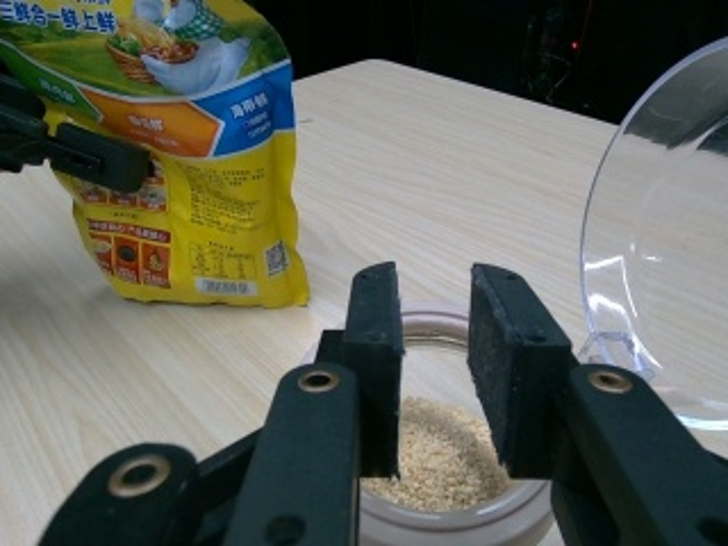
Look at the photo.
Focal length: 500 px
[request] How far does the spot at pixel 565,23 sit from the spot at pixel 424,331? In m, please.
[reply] About 2.040 meters.
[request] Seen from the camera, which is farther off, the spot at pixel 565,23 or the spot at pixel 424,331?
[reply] The spot at pixel 565,23.
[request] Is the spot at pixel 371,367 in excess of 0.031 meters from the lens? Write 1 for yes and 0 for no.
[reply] 1
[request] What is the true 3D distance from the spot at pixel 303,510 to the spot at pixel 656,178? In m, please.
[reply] About 0.128 meters.
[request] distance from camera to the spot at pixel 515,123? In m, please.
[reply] About 0.512 meters.
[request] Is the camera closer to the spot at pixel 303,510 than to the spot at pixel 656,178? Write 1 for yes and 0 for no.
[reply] 1
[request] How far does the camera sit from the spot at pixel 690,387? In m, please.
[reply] About 0.113 meters.
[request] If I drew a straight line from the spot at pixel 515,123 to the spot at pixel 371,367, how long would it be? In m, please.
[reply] About 0.495 meters.
